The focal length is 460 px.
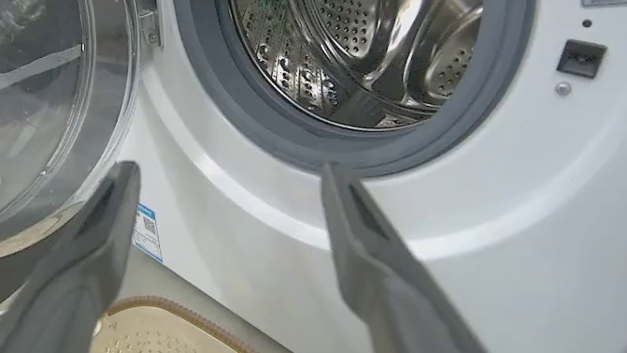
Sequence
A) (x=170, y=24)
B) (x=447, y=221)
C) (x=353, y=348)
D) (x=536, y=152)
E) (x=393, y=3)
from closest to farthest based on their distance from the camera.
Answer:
(x=536, y=152), (x=447, y=221), (x=170, y=24), (x=353, y=348), (x=393, y=3)

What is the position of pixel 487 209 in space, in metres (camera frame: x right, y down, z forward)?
(0.137, 0.025, 0.409)

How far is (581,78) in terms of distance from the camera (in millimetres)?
332

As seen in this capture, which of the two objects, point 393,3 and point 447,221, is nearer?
point 447,221

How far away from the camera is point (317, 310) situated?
1.866 ft

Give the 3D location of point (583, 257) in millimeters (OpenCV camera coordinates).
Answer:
(188, 57, 371)

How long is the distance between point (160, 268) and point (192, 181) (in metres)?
0.257

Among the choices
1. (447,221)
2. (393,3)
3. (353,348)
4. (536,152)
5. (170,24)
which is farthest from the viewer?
(393,3)

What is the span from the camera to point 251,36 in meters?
0.565

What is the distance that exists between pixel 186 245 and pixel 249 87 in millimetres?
269

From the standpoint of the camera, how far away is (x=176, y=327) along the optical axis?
53.5 cm

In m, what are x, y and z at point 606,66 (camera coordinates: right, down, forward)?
(0.180, -0.069, 0.321)

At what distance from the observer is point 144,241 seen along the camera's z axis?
72.9cm

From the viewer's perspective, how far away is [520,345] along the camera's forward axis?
0.437 metres

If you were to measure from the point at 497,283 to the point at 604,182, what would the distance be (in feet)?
0.399

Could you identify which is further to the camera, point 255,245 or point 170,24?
point 255,245

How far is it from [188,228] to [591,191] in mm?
466

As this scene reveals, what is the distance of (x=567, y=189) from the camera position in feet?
1.172

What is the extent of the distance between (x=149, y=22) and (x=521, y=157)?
39.7 cm

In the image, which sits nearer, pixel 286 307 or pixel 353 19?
pixel 286 307

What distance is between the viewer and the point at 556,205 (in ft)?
1.191

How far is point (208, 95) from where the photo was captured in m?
0.516
